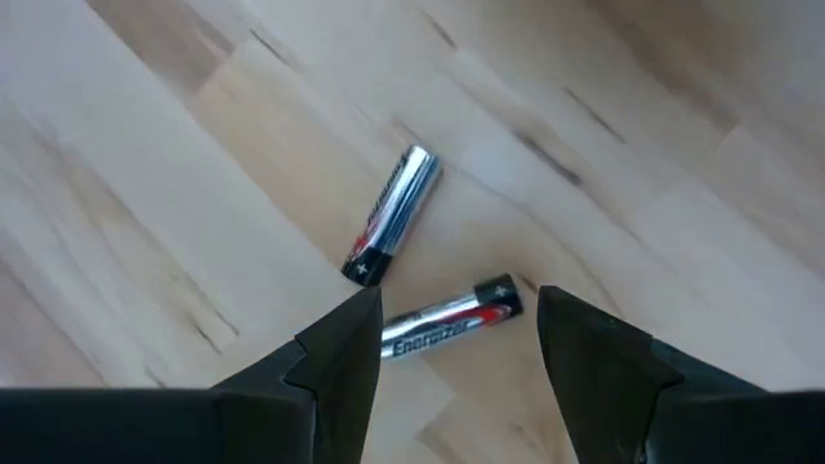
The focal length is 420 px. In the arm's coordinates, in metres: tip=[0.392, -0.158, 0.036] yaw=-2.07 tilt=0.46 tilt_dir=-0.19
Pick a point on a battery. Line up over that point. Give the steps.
Battery: pixel (444, 321)
Spot straight below the gripper: (464, 296)
Gap right in the picture ≈ -0.006 m
Gap up in the picture ≈ -0.008 m
Picture right, in the arm's axes = (cos(yaw), sin(yaw)) = (cos(-2.07), sin(-2.07)) = (-0.479, -0.878)
Picture up, in the arm's axes = (-sin(yaw), cos(yaw)) = (0.878, -0.479)
Move = gap right × picture right + gap up × picture up = -0.006 × (-0.479, -0.878) + (-0.008) × (0.878, -0.479) = (-0.004, 0.009) m
Goal = tip + move = (0.392, -0.158) + (-0.004, 0.009) = (0.388, -0.149) m
Length of the move = √((-0.004)² + 0.009²) = 0.010 m
Lined up to begin with (within 0.02 m)? 0.010 < 0.02, so yes
